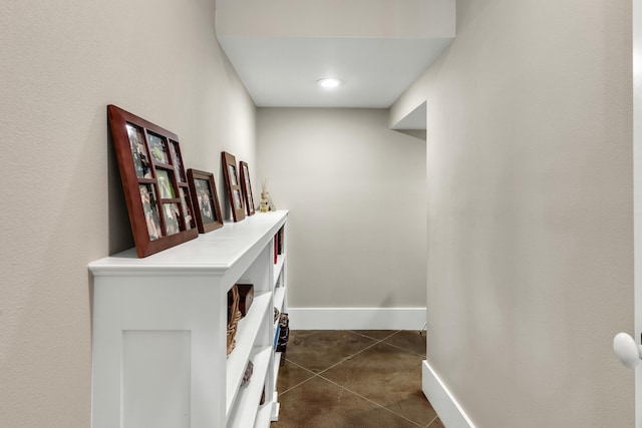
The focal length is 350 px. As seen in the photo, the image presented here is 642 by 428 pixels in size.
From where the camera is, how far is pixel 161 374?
0.77m

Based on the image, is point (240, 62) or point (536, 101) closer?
point (536, 101)

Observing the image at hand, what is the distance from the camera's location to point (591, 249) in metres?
0.97

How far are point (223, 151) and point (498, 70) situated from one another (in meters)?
1.46

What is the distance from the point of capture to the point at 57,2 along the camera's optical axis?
70 centimetres

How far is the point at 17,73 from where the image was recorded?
0.61 metres

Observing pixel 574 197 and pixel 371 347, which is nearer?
pixel 574 197

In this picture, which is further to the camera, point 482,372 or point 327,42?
point 327,42

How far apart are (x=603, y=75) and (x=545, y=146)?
0.27m

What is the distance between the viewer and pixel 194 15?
4.95 ft

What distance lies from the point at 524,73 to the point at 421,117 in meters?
1.69

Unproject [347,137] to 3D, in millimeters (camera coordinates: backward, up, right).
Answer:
(-3430, 754, 263)

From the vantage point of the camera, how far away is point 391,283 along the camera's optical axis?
3.51 meters

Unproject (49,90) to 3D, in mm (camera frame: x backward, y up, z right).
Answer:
(-681, 242, -533)

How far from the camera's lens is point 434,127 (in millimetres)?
2209

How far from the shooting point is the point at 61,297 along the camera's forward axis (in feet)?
2.29

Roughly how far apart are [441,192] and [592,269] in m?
1.18

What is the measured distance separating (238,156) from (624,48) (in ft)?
7.06

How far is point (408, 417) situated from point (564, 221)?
1626 mm

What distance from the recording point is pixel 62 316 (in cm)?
70

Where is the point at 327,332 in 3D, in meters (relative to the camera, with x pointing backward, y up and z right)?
(-3.41, -1.16, 0.06)

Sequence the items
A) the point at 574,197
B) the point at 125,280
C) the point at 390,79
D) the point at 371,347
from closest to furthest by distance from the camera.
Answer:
1. the point at 125,280
2. the point at 574,197
3. the point at 390,79
4. the point at 371,347

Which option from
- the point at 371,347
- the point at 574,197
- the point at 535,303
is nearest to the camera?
the point at 574,197
